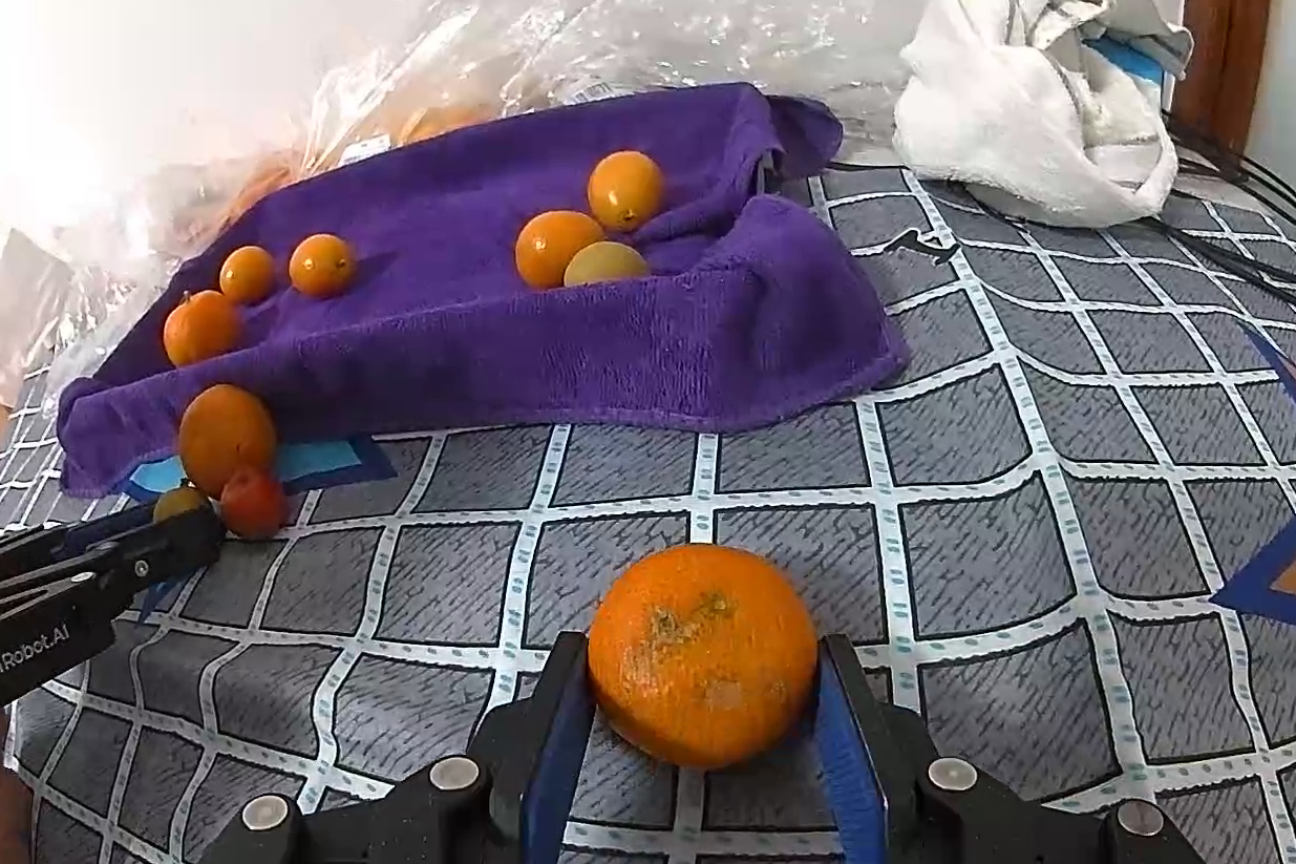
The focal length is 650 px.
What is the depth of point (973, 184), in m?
0.232
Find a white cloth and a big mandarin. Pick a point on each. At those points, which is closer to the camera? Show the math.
White cloth: pixel (1007, 106), depth ≈ 19.7 cm
Big mandarin: pixel (704, 641), depth ≈ 10.3 cm
Comparison: 10.3 < 19.7
Closer: big mandarin
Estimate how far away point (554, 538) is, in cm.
15.6
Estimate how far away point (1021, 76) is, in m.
0.193
